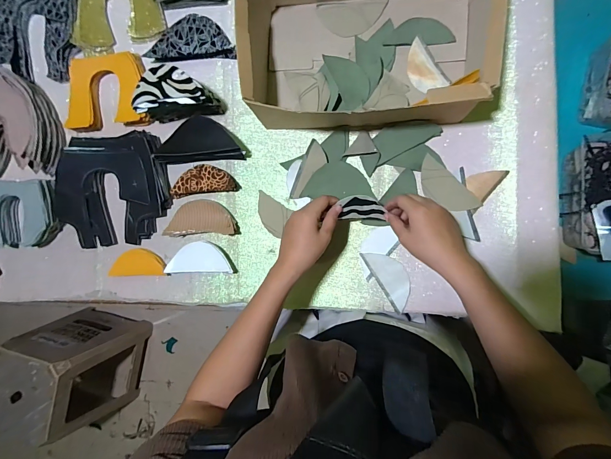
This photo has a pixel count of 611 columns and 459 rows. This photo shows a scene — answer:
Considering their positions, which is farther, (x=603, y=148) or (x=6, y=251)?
(x=6, y=251)

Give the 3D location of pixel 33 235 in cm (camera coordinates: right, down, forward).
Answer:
(-49.0, 1.2, 55.8)

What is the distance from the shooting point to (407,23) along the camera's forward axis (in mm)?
480

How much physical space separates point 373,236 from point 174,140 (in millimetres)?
358

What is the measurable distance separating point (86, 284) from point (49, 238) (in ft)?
0.36

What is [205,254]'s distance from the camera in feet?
1.70

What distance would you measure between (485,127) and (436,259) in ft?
0.77

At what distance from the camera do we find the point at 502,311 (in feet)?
1.12

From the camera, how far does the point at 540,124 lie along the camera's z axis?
44.7cm

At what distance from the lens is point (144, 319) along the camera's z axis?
1.30m

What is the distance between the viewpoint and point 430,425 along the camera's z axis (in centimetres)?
22.6

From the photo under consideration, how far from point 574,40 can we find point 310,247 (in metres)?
0.65

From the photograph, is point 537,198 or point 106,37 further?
point 106,37

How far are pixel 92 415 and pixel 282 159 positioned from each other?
119.3 cm

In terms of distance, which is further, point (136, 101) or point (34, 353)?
point (34, 353)

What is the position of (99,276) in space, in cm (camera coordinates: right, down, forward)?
(-37.7, 8.5, 56.5)

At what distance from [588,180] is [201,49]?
678 millimetres

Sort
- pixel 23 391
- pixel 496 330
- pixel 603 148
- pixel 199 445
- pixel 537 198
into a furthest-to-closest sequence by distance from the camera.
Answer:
pixel 23 391, pixel 603 148, pixel 537 198, pixel 496 330, pixel 199 445

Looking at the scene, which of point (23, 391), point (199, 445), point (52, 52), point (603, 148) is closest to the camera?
point (199, 445)

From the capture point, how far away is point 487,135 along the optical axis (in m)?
0.46

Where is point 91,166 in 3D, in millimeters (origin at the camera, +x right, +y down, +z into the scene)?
(-374, -110, 541)

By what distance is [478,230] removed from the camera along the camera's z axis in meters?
0.47

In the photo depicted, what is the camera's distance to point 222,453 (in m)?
0.24
